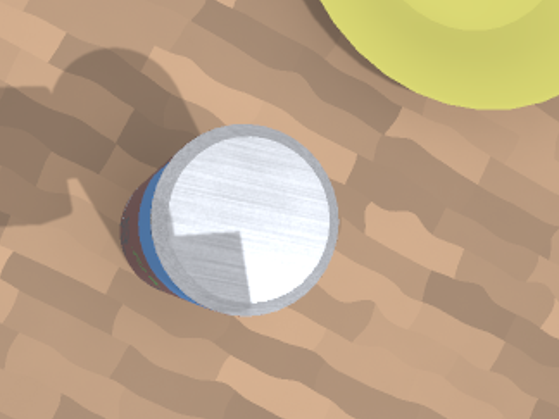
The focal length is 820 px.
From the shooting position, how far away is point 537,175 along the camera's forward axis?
0.396 meters

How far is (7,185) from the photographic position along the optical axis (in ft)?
1.094

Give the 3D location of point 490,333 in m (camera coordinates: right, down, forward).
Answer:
(0.100, 0.059, 0.386)

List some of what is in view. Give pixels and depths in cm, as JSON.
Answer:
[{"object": "can", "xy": [233, 221], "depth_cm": 22.0}]

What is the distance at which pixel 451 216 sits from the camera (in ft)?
1.258

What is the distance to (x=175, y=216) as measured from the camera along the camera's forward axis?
21.6cm

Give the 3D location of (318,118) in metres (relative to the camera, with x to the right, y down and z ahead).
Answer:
(0.017, -0.041, 0.369)

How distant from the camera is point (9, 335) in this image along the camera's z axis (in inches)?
12.99

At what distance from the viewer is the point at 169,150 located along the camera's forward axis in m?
0.351

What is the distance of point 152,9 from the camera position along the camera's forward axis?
353 millimetres

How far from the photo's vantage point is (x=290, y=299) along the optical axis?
225 millimetres
